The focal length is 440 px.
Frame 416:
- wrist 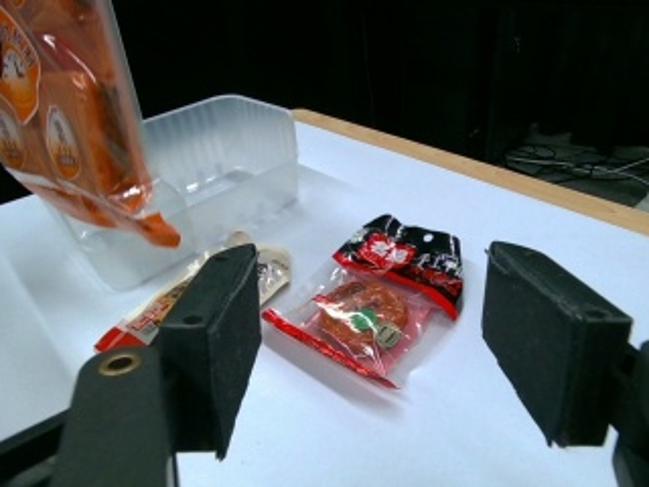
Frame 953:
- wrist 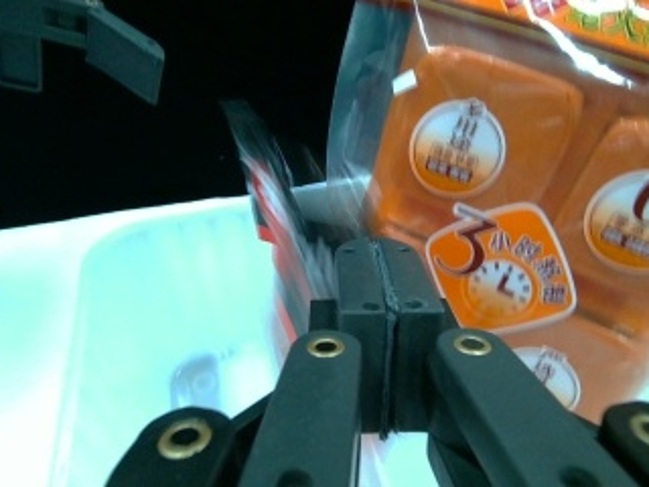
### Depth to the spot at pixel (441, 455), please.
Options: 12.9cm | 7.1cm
7.1cm

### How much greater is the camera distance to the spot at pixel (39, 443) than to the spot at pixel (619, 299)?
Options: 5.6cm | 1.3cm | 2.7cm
5.6cm

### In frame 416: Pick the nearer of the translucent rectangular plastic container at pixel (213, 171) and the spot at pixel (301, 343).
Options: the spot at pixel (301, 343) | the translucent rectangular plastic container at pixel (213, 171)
the spot at pixel (301, 343)

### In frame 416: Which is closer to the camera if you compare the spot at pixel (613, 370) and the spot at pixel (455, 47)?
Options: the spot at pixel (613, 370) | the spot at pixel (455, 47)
the spot at pixel (613, 370)

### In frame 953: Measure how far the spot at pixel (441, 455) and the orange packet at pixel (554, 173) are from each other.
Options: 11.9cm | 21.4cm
11.9cm

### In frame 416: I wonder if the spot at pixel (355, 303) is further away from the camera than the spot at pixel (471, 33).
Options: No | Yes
No

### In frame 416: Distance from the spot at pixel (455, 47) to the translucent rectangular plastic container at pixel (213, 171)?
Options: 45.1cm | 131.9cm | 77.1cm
131.9cm

